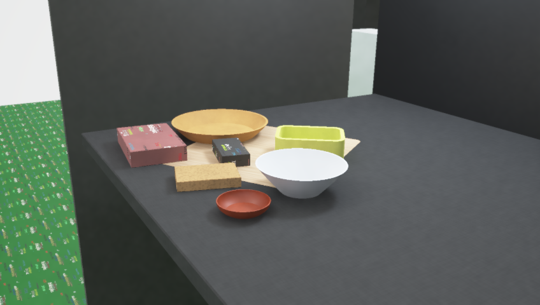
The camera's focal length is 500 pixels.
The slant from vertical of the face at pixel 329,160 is 39°.
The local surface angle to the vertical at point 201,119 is 45°.
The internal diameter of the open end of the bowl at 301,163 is 0.145 m.
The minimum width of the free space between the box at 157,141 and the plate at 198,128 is 0.009 m.
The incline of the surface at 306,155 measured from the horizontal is 51°.
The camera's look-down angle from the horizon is 19°.
